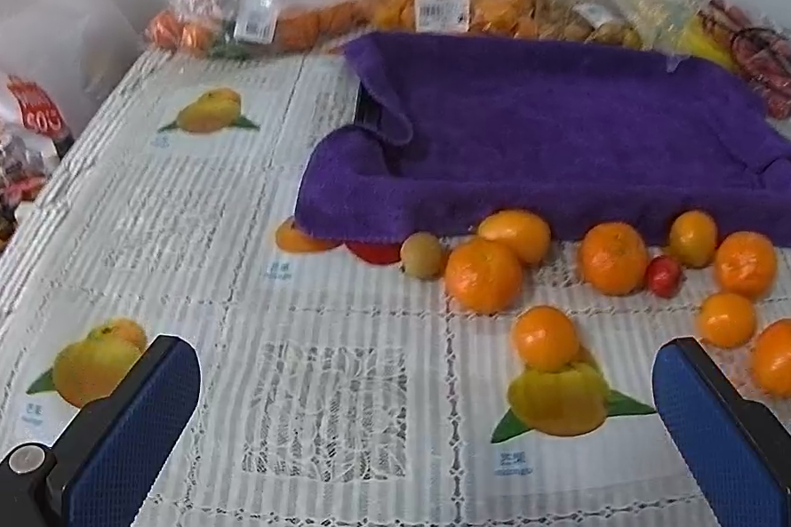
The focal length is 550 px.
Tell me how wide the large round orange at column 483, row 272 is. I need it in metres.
0.041
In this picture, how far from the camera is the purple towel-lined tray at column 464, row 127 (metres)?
0.420
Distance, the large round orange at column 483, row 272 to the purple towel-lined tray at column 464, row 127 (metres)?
0.165
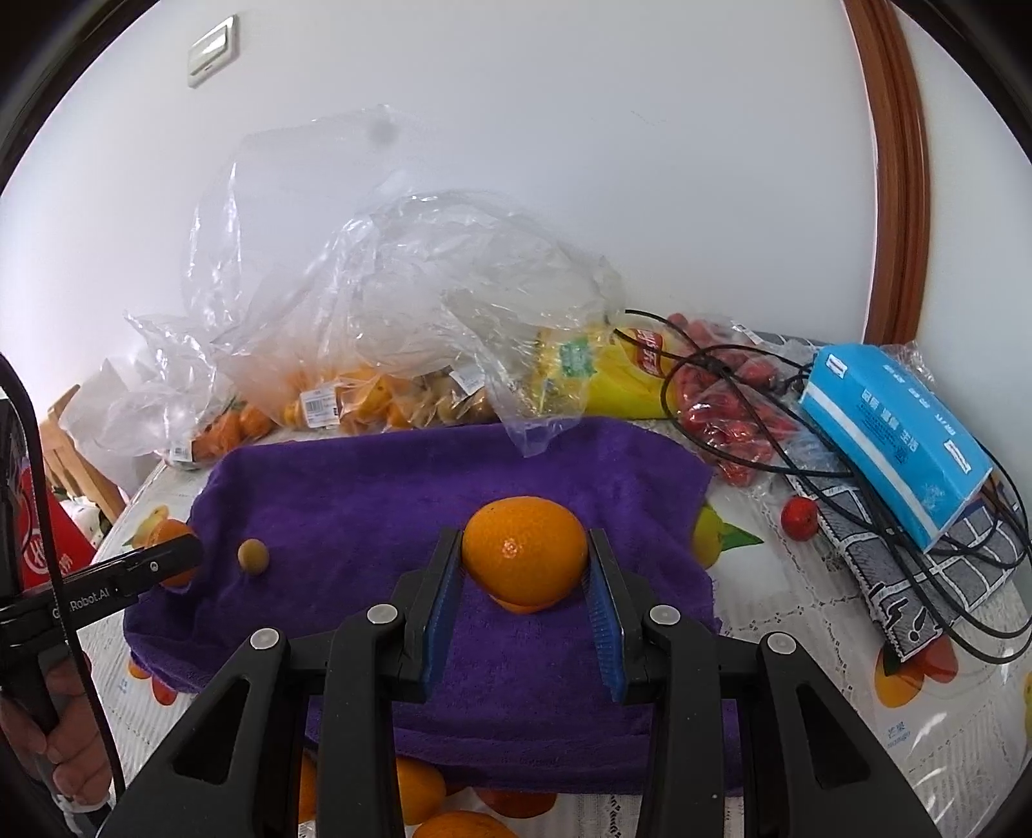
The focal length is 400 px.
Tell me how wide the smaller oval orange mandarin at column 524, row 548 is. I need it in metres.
0.034
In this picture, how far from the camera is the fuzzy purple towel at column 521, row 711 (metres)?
0.148
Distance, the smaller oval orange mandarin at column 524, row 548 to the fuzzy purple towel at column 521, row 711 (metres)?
0.106
